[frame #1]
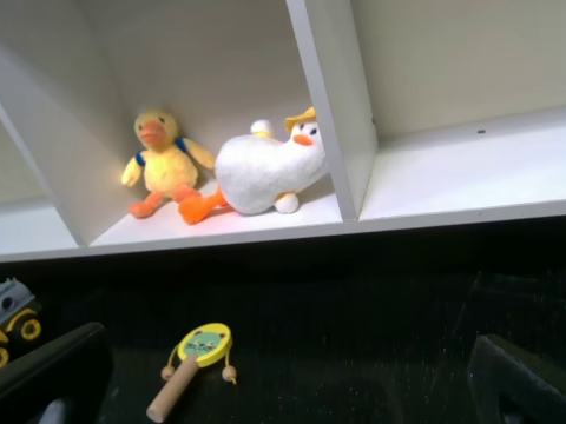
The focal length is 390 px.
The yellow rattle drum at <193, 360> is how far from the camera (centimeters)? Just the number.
33.1
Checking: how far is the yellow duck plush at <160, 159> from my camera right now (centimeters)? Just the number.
47.4
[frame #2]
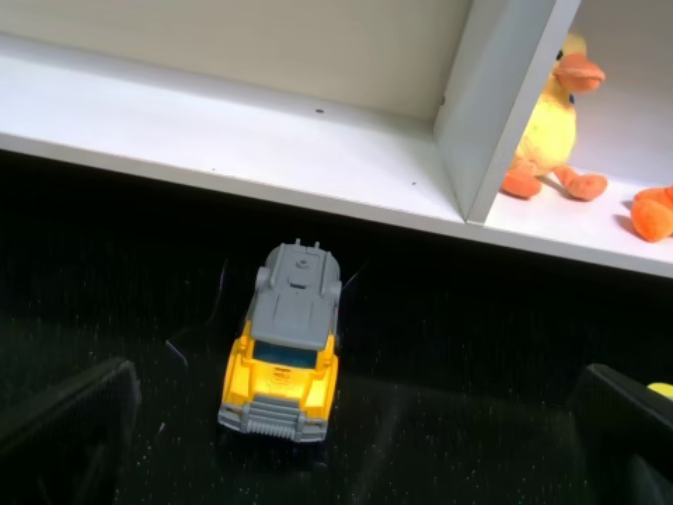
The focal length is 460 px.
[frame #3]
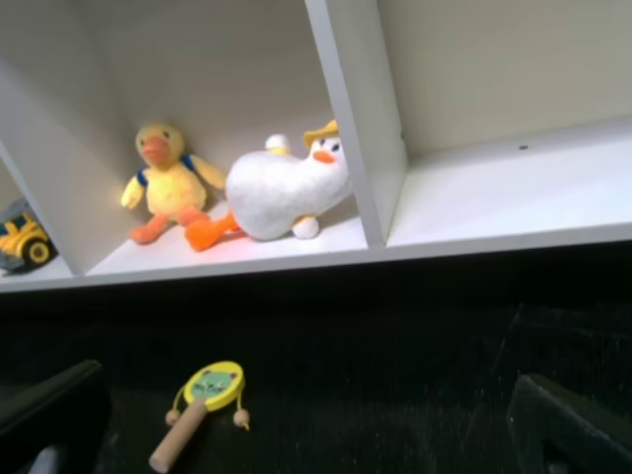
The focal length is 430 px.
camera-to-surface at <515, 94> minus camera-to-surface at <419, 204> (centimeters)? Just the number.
6.1
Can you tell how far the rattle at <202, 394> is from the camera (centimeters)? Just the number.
33.6
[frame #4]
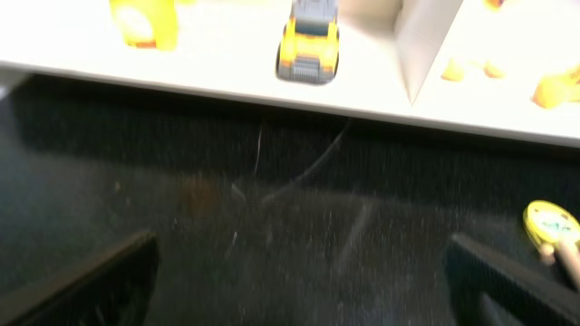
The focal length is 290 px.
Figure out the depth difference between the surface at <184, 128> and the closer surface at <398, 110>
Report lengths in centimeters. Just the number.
9.8
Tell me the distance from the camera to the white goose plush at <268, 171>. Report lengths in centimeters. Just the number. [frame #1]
35.1
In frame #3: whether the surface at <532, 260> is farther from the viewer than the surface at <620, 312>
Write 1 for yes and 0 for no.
1
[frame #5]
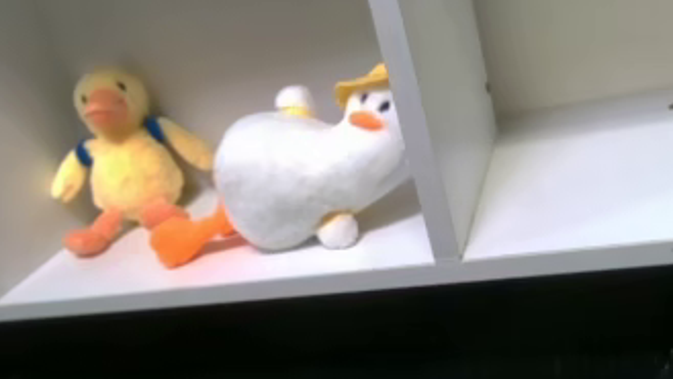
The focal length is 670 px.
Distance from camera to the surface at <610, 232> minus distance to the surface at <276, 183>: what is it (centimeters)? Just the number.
-5.7
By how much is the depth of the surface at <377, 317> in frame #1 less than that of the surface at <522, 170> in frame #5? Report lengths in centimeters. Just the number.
5.8
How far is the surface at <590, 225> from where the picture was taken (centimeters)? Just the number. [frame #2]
33.5
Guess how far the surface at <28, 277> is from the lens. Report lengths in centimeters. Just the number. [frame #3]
47.5
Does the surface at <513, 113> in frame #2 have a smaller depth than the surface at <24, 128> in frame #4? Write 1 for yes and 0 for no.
1
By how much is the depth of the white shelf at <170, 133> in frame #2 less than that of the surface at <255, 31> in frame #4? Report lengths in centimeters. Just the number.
5.9
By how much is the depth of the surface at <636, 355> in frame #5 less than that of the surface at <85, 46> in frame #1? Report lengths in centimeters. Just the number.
13.4
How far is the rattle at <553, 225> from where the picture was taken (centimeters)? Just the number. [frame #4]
31.5
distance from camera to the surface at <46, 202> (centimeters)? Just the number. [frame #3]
41.2
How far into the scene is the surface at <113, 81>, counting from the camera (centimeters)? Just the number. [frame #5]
47.8
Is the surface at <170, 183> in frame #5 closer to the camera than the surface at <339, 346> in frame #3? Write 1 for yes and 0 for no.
0
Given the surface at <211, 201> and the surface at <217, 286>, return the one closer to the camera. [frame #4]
surface at <217, 286>
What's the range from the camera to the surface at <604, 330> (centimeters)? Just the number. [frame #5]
36.9
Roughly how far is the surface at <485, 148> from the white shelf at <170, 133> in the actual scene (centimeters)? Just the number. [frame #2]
21.3
